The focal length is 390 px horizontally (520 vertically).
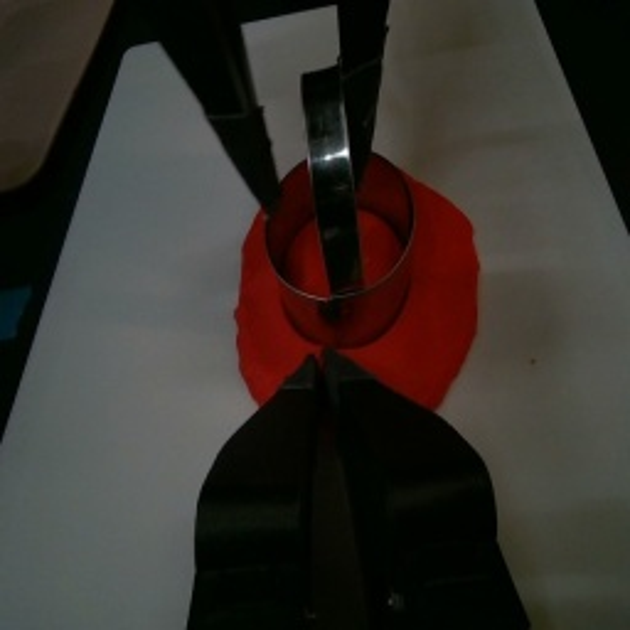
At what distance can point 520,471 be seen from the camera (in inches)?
5.59

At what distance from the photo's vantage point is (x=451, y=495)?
7.2cm

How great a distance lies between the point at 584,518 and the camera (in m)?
0.13

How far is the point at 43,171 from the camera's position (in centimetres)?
24.6

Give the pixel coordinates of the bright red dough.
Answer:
(424, 333)

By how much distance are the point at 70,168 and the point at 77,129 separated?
0.03m

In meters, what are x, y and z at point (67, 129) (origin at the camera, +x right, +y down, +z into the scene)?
(-0.167, -0.096, 0.257)

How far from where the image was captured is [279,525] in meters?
0.07

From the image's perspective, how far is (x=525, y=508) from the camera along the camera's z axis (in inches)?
5.41

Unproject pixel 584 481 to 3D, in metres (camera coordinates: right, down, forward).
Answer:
(0.097, 0.044, 0.138)

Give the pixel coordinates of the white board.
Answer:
[148, 247]

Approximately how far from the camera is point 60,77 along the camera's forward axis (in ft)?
0.91

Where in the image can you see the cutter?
(370, 267)

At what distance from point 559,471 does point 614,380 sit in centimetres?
3.8

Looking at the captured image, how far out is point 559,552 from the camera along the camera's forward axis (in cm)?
13.1

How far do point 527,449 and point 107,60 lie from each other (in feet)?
1.05
